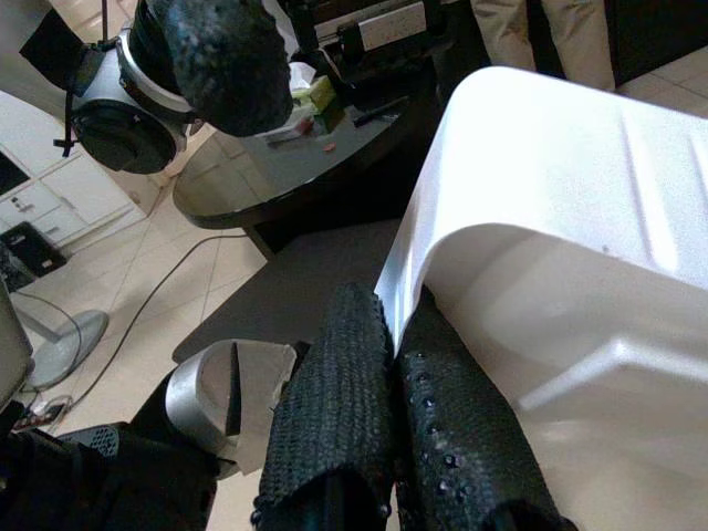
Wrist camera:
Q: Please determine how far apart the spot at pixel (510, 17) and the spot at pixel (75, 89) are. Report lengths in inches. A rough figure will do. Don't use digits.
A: thirty-seven inches
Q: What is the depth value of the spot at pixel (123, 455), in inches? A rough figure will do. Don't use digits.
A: ten inches
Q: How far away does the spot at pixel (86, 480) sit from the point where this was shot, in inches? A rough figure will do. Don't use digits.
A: nine inches
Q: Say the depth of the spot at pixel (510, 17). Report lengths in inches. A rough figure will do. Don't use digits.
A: thirty-seven inches
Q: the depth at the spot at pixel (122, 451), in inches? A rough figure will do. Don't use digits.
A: ten inches
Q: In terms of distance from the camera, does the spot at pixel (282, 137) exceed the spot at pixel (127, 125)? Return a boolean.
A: true
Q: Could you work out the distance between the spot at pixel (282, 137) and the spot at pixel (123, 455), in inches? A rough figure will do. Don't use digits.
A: thirty-eight inches
